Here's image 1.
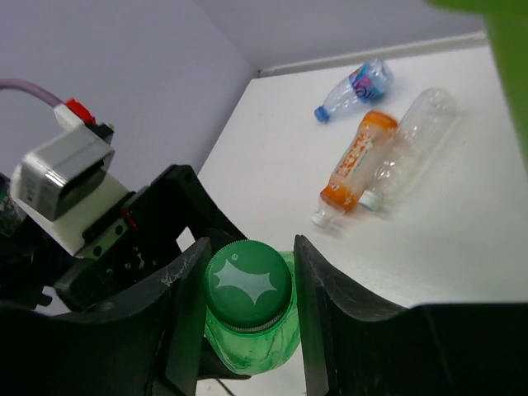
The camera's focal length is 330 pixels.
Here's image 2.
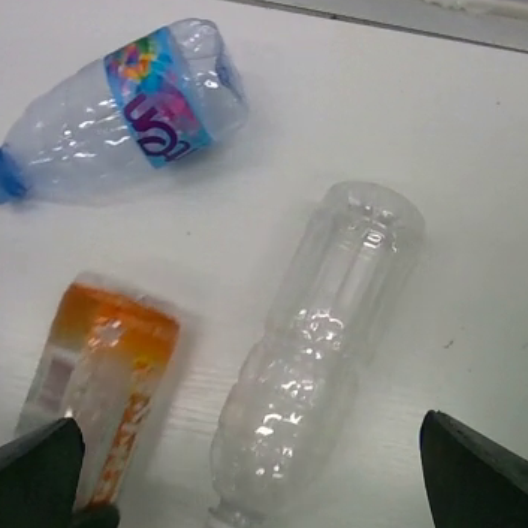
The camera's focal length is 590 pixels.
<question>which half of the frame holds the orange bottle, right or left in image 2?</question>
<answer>left</answer>
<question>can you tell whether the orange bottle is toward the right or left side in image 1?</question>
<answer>right</answer>
